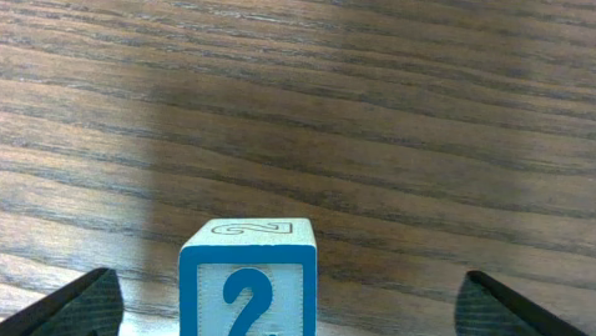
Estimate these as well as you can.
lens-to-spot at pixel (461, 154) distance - 0.118 metres
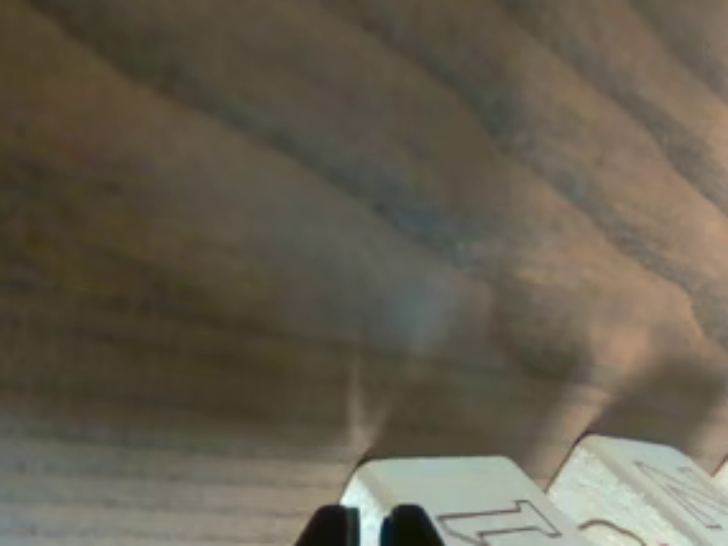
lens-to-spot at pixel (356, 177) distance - 0.089 metres
